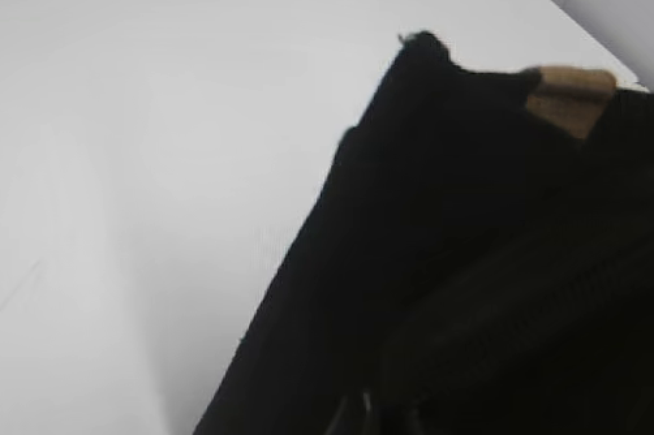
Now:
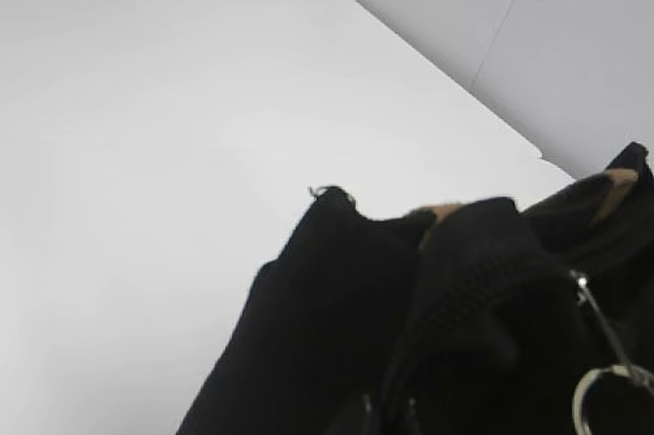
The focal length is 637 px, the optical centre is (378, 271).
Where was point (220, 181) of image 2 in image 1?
[320, 81]
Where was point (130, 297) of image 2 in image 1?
[232, 190]
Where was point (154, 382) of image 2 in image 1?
[254, 274]
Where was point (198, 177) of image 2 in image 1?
[298, 75]
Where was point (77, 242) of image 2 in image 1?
[181, 132]
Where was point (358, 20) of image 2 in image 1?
out of view
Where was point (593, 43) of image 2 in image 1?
out of view
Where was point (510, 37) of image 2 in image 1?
out of view
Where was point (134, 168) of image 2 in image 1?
[235, 62]
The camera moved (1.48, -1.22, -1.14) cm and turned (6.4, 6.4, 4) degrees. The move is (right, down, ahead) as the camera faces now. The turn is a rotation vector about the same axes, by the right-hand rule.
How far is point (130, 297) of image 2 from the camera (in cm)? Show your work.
Same point in image 1: (232, 190)
Lens distortion: small
With the camera's turn undone = (232, 190) rotated by (-6.4, -6.4, -4) degrees = (153, 273)
Shift in y = 273 - 297 = -24 px
Pixels from centre = 273 - 271 = 2 px
Depth = (focal length * move down - pixels from centre * move ahead) / shift = (637 * (-1.22) - 2 * (-1.14)) / (-24) = (-777.14 - (-2.28)) / (-24) = -774.86 / (-24) = 32.3 cm
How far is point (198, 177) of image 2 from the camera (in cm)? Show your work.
Same point in image 1: (298, 75)
Lens distortion: small
With the camera's turn undone = (298, 75) rotated by (-6.4, -6.4, -4) degrees = (217, 156)
Shift in y = 156 - 177 = -21 px
Pixels from centre = 156 - 271 = -115 px
Depth = (focal length * move down - pixels from centre * move ahead) / shift = (637 * (-1.22) - (-115) * (-1.14)) / (-21) = (-777.14 - 131.1) / (-21) = -908.24 / (-21) = 43.2 cm
